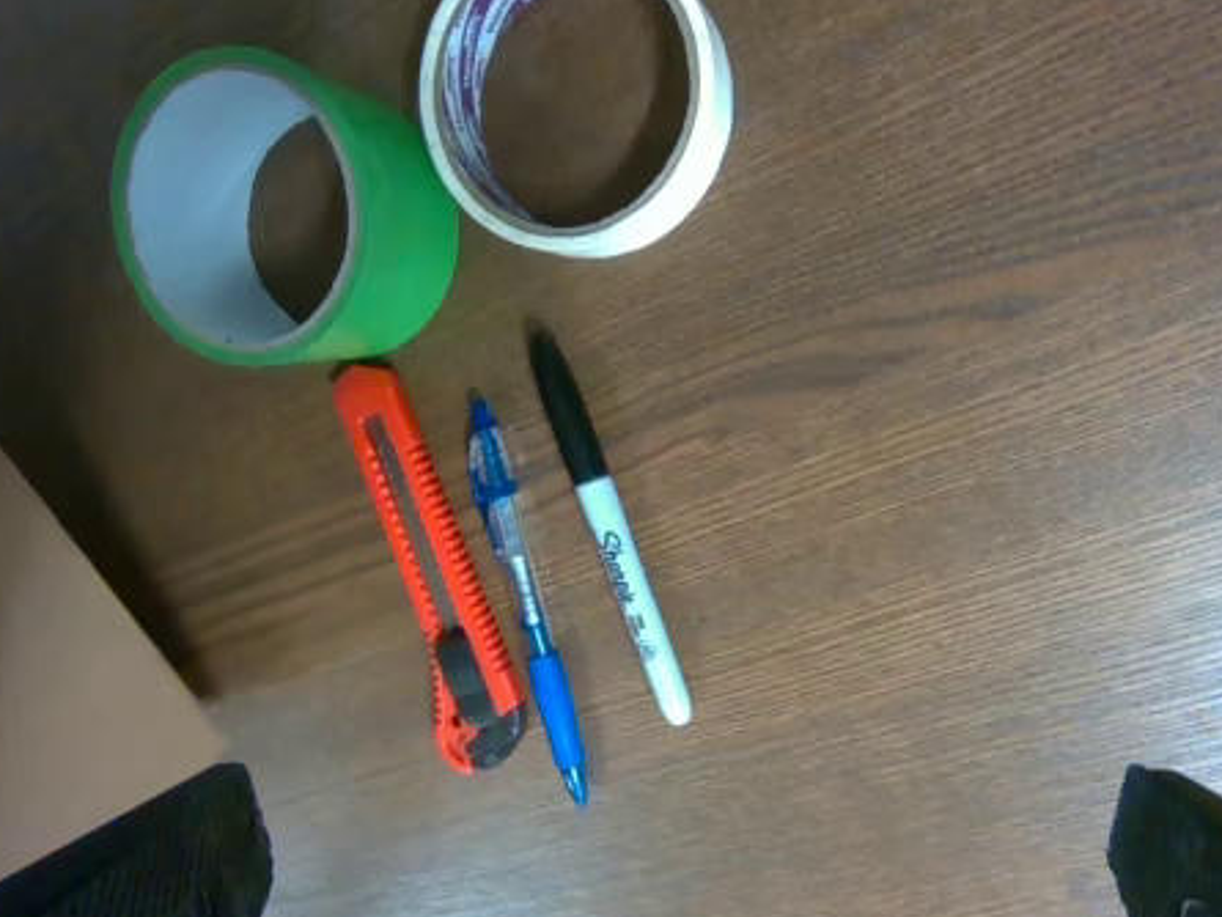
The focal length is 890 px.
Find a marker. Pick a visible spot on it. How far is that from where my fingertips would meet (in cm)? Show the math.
Where the fingertips would meet: at (696, 810), depth ≈ 9.5 cm
Marker: at (561, 402), depth ≈ 28.9 cm
Forward = object depth − fingertip depth = 28.9 − 9.5 = 19.4 cm
Right of the fingertips ≈ -4.4 cm
Down from the fingertips ≈ -6.1 cm
Straight-line distance = √(forward² + right² + down²) = √(19.4² + (-4.4)² + (-6.1)²) = 20.8 cm
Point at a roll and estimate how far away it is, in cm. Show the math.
Position in the image: (221, 105)
Edges: (217, 358), (341, 86)
Apparent span = √((341 − 217)² + (358 − 86)²) = 299 px
True span ≈ 8.9 cm
Distance = focal length × true span ÷ apparent span = 890 × 8.9 ÷ 299 = 26.5 cm
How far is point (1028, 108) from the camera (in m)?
0.248
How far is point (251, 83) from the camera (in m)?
0.261
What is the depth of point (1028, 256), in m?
0.255
